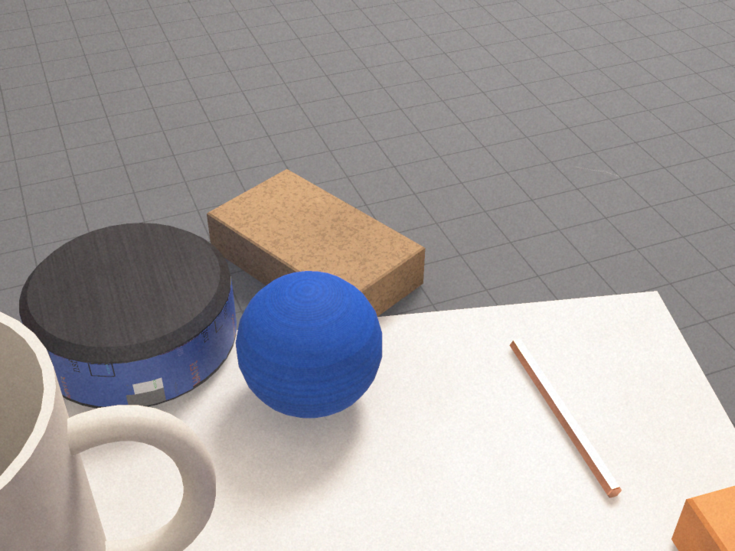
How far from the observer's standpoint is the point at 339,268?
1.336 ft

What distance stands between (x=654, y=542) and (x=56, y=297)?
0.244m

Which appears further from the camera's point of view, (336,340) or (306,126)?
(306,126)

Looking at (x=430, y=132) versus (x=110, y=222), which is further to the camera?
(x=430, y=132)

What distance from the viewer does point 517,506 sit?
0.341 meters

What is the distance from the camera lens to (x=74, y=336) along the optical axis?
1.171 feet

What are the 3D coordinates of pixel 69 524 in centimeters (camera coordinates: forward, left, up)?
(25.4, 8.1, -6.7)

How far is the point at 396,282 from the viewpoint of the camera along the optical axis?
0.415 m

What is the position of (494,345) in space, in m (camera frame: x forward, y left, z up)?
(0.404, -0.055, -0.030)

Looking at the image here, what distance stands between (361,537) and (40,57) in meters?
0.414

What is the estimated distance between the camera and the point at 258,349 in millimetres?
341

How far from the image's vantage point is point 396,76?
0.585 metres

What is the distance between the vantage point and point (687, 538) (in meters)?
0.318

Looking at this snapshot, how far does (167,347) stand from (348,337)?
7.2cm

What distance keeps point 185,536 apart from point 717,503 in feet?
0.568

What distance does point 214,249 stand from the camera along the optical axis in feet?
1.311

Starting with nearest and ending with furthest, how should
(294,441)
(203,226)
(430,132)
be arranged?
(294,441) → (203,226) → (430,132)
